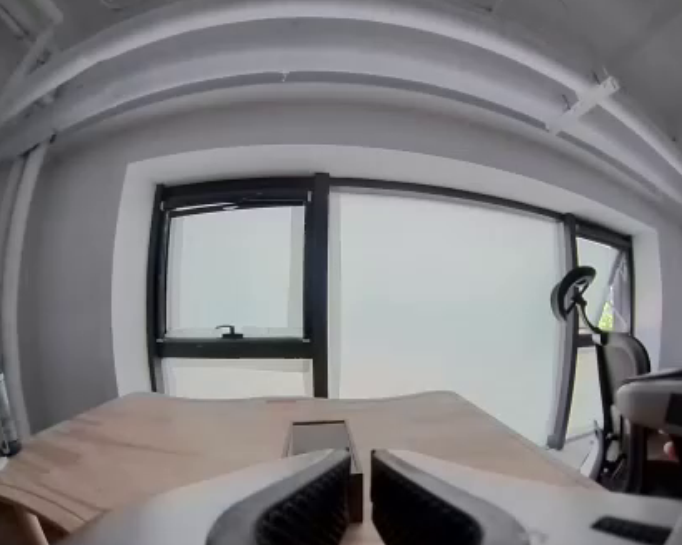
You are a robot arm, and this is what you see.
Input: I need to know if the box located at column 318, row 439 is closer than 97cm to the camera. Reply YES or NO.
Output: YES
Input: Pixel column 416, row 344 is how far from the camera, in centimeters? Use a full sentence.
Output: In camera coordinates, pixel column 416, row 344 has a depth of 128.3cm.
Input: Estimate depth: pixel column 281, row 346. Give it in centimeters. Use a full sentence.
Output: The distance from the camera to pixel column 281, row 346 is 120.5cm.
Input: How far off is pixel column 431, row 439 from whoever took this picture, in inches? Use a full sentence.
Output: The range from the camera to pixel column 431, row 439 is 20.0in.
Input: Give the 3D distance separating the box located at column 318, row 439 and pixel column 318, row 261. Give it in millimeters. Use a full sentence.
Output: Taking depth into account, the box located at column 318, row 439 and pixel column 318, row 261 are 921mm apart.
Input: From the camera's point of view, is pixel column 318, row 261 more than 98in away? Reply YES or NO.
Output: NO
